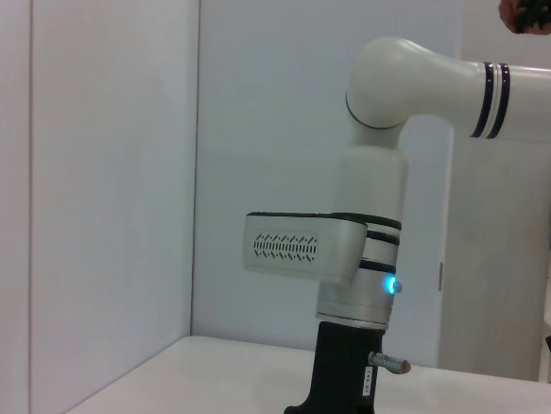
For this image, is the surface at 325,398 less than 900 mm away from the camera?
yes
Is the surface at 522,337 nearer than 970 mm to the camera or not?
no
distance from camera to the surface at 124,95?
roughly 719 mm
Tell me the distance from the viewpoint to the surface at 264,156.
roughly 907 mm
